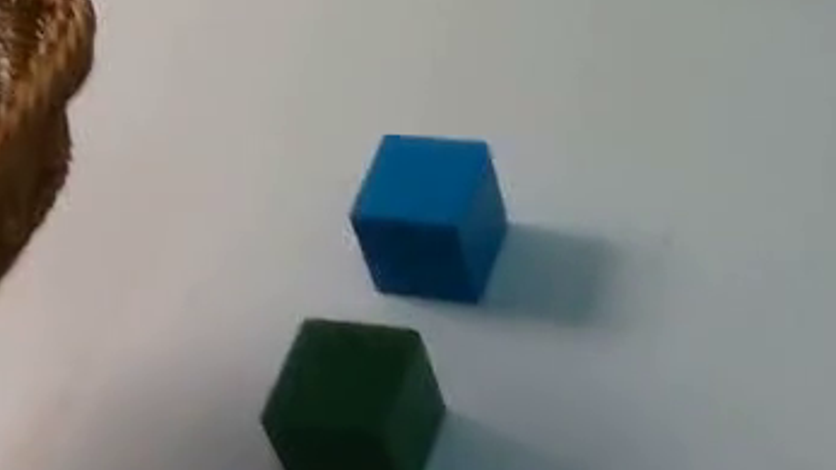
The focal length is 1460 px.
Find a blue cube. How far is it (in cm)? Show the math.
Location: (427, 215)
Opposite edges: (420, 298), (438, 137)
Size in pixels = sqrt((438 - 420)^2 + (298 - 137)^2) = 162 px
Actual size ≈ 7.2 cm
Depth = focal length * actual size / size in pixels = 1460 * 7.2 / 162 = 64.9 cm
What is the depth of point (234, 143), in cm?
74.7
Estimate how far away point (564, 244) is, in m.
0.667
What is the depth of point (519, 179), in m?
0.701
